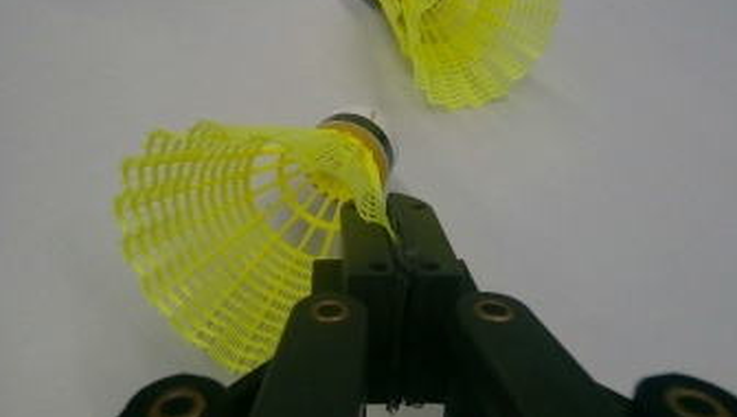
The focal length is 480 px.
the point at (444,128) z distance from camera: 195 mm
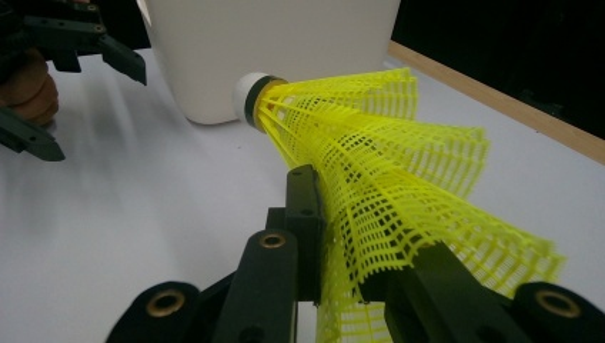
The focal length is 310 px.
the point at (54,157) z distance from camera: 192 mm
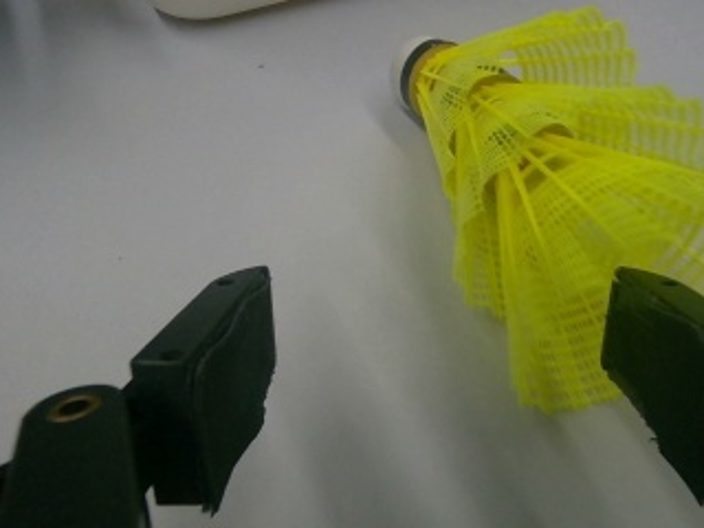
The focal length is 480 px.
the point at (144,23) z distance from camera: 236 mm
